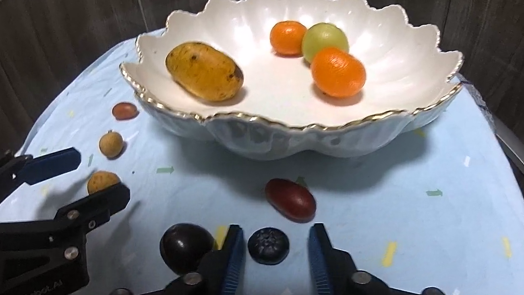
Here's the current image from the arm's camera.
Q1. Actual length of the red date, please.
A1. Estimated 0.034 meters.

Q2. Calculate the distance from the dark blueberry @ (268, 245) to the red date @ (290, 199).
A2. Looks like 0.029 meters.

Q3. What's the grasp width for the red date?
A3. That'd be about 0.021 meters.

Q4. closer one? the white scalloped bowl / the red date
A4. The closer one is the white scalloped bowl.

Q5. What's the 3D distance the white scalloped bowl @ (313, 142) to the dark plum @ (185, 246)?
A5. I'd say 0.081 meters.

